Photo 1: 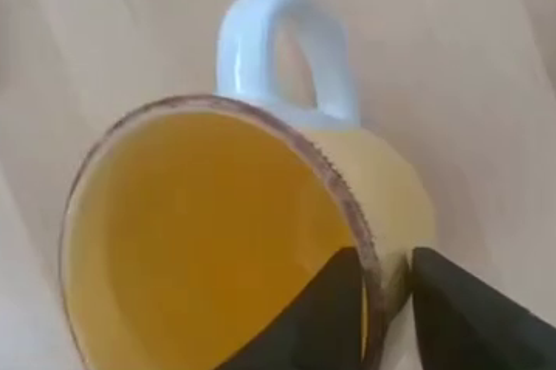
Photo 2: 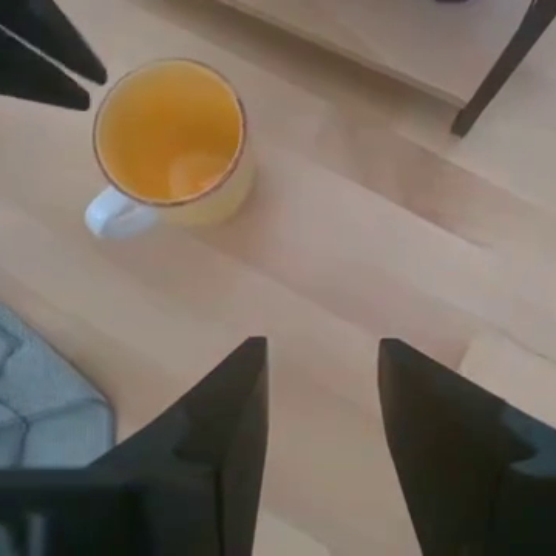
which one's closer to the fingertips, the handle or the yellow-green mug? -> handle
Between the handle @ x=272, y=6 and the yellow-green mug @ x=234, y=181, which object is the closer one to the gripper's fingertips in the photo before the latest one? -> yellow-green mug
